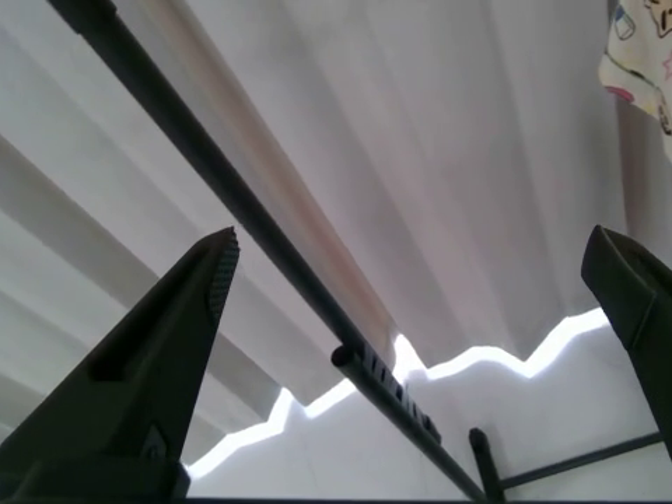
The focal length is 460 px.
Q: Tell me the distance from the viewpoint to pixel x=513, y=105.
A: 744 millimeters
Q: Out of pixel x=207, y=406 and pixel x=536, y=230, which is closer in?
A: Pixel x=536, y=230
Q: How far is pixel x=612, y=395 from me, looking through this camera?
A: 971 millimeters
Q: Please report the distance between the lens and pixel x=234, y=342.
A: 1080 millimeters
Q: Distance, pixel x=207, y=406 to pixel x=510, y=144?
A: 956 millimeters
Q: Please verify whether the lens is less than 470 millimeters from pixel x=510, y=144. True or false?
A: False
Q: From where this photo was taken, how far away is pixel x=629, y=469?
A: 875 millimeters
